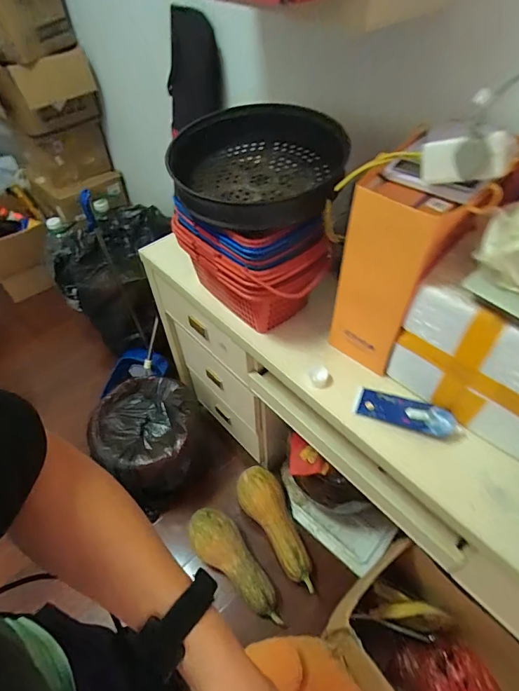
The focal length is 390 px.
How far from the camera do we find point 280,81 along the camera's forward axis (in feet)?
2.592

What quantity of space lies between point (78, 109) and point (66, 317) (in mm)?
850

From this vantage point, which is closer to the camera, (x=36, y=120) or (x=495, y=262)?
(x=495, y=262)

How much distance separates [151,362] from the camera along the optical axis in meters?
1.503

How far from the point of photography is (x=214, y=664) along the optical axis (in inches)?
10.82

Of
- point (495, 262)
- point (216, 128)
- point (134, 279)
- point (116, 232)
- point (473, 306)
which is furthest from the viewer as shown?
point (116, 232)

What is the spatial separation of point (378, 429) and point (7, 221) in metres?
1.827

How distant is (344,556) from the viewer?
1166mm

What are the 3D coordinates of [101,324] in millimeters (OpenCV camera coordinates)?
(-632, -83, 1568)

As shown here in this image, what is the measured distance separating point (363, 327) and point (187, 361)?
0.663 metres

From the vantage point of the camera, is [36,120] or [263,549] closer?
[263,549]

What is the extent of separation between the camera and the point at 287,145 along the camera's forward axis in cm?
79.8

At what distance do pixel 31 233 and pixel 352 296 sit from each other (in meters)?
1.442

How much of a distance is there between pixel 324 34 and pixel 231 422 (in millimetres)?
1024

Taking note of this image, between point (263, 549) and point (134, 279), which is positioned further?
point (134, 279)

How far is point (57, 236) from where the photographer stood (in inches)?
61.97

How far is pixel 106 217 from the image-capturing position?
154.6 cm

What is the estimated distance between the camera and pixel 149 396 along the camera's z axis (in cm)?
123.7

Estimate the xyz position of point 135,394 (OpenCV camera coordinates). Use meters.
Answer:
(-0.395, 0.157, 1.245)

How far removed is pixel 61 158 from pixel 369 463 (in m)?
1.591

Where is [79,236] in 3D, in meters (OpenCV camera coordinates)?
(-0.646, -0.391, 1.407)

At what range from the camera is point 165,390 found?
1.230 metres

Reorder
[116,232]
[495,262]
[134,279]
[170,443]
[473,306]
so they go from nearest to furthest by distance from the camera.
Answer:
[495,262]
[473,306]
[170,443]
[134,279]
[116,232]
